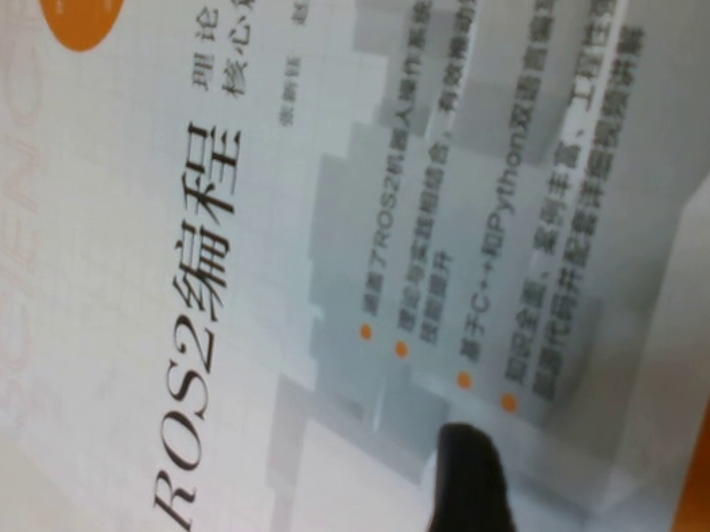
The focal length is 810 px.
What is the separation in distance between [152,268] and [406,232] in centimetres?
6.7

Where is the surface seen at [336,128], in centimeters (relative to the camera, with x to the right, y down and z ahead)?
(-0.3, -2.1, 12.5)

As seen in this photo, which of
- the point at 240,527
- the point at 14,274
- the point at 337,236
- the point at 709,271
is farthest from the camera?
the point at 14,274

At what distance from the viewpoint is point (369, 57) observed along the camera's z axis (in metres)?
0.119

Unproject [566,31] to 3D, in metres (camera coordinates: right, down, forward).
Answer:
(0.025, -0.028, 0.099)

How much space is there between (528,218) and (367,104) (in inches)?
1.22

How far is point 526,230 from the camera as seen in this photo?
10.6cm

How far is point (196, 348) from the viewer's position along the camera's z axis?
0.158m

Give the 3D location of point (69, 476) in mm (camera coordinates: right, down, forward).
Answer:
(-72, 53, 206)

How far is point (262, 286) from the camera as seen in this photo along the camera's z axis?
0.465 feet

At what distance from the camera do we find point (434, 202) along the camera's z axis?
115 mm

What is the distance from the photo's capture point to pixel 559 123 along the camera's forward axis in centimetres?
10.1

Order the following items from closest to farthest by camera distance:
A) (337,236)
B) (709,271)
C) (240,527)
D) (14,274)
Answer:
1. (709,271)
2. (337,236)
3. (240,527)
4. (14,274)

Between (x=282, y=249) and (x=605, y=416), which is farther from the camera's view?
(x=282, y=249)

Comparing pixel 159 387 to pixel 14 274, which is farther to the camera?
pixel 14 274

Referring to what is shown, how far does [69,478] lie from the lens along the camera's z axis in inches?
8.12

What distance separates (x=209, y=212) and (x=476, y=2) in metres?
0.065

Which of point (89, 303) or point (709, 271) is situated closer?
point (709, 271)

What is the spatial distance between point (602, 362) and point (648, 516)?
1.9 cm

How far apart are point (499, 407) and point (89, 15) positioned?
11.8cm

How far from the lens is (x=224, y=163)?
0.145 meters

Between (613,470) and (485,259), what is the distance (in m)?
0.031

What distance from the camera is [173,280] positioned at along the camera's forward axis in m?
0.161
